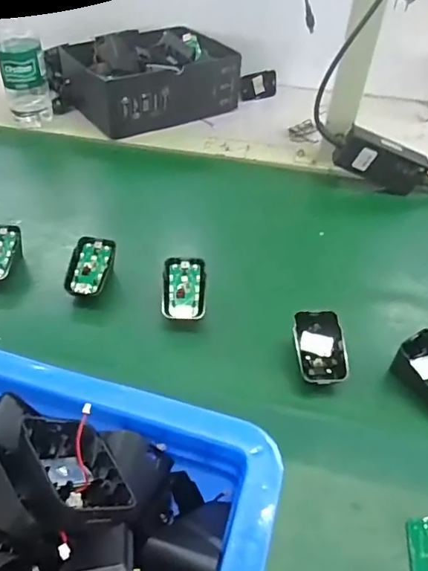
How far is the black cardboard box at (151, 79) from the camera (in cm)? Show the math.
Opposite edges: (65, 95), (241, 55)
Physical size ≈ 30.2 cm
Apparent size = √((241 - 65)² + (95 - 55)²) = 180 px
Focal length ≈ 500 px
Depth = focal length · physical size / apparent size = 500 · 30.2 / 180 = 83.9 cm
